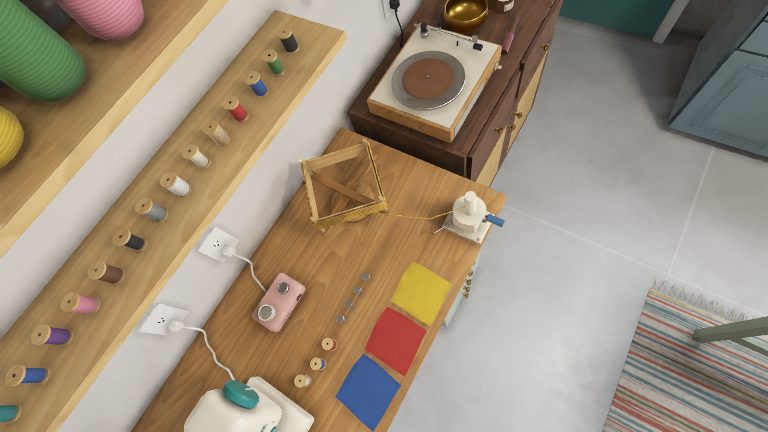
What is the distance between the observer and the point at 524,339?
65.42 inches

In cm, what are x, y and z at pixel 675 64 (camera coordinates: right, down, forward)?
(157.9, -82.1, 205.3)

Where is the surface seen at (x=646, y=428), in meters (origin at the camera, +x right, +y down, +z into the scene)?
(1.015, 0.822, 1.466)

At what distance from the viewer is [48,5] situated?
53.4cm

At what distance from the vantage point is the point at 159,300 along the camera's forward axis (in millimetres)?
944

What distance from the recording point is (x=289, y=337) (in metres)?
1.072

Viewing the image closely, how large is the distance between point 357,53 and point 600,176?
54.07 inches

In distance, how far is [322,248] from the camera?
3.806 feet

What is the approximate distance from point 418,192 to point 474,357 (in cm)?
90.0

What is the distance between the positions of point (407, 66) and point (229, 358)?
40.59 inches

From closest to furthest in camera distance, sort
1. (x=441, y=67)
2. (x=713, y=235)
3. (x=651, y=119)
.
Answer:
1. (x=441, y=67)
2. (x=713, y=235)
3. (x=651, y=119)

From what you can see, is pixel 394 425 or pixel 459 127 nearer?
pixel 459 127

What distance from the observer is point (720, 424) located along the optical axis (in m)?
1.432

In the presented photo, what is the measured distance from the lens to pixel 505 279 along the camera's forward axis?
1773 millimetres

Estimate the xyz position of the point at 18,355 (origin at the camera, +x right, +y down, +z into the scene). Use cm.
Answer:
(-62.1, 23.7, 64.4)

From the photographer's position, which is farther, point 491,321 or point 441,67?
point 491,321

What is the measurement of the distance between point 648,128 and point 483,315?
1.291m

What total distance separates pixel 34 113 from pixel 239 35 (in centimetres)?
44.2

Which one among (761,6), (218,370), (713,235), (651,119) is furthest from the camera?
(651,119)

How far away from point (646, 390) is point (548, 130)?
1.277 meters

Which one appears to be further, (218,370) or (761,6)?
(761,6)

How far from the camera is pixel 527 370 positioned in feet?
5.295

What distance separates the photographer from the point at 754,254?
1636 mm
